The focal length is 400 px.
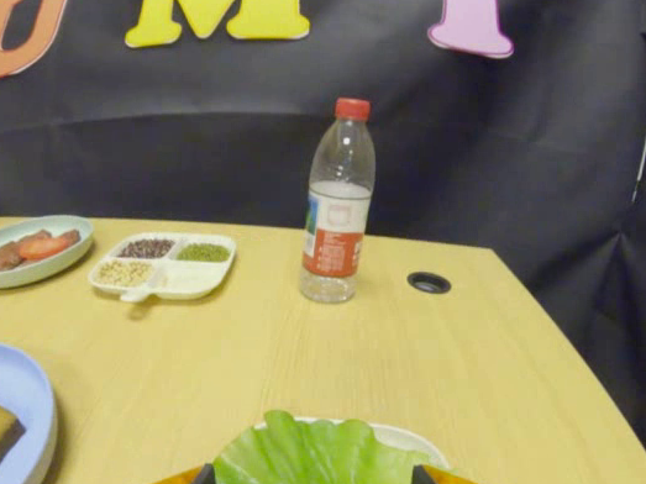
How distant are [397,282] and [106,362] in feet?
1.15

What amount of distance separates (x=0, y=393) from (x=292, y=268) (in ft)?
1.24

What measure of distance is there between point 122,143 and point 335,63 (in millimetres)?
432

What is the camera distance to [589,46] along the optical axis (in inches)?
22.33

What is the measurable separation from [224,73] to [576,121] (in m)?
0.68

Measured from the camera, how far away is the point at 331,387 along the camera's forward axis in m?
0.29

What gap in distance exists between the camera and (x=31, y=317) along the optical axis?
0.33 metres

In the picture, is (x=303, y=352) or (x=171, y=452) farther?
(x=303, y=352)

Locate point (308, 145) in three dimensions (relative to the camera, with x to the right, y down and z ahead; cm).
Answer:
(-2.7, -20.4, 70.6)

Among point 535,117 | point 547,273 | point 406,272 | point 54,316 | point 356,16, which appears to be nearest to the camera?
point 54,316

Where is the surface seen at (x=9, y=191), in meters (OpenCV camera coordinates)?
(-0.712, -0.169, 0.689)

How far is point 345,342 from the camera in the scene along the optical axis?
0.35m

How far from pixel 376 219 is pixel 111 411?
62.1cm

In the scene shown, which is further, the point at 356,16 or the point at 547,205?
the point at 547,205

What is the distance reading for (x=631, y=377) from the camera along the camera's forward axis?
0.56m

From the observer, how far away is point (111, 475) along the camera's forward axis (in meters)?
0.17

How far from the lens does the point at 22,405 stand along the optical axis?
199mm

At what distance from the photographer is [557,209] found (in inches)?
28.19

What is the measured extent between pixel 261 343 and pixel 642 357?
721 millimetres

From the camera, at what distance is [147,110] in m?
0.67

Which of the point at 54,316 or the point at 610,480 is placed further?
the point at 54,316

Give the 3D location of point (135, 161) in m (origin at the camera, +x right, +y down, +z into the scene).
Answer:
(-0.363, -0.193, 0.703)

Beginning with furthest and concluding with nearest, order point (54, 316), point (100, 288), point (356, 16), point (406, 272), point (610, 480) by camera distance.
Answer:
point (356, 16), point (406, 272), point (100, 288), point (54, 316), point (610, 480)
